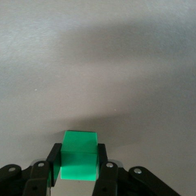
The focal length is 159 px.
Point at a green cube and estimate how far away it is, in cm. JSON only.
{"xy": [79, 157], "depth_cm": 14.9}
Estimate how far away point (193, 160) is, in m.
0.186
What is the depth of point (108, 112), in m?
0.170
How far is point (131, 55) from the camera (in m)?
0.149
